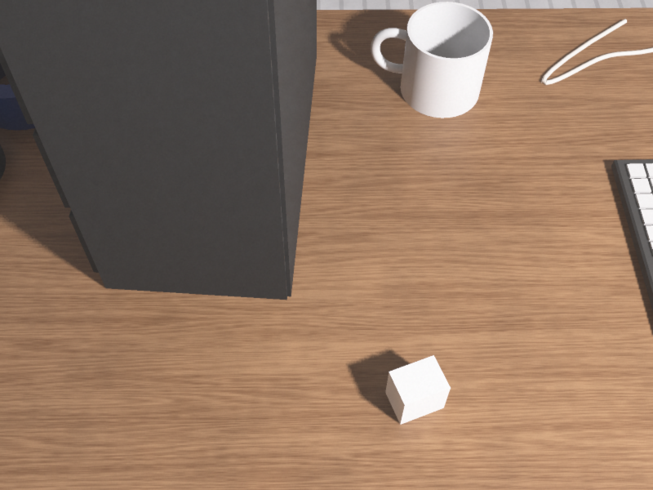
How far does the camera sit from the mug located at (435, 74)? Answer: 32.2 inches
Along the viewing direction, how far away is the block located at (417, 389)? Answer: 25.5 inches
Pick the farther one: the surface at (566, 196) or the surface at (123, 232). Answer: the surface at (566, 196)
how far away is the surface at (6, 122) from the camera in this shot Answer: 33.3 inches
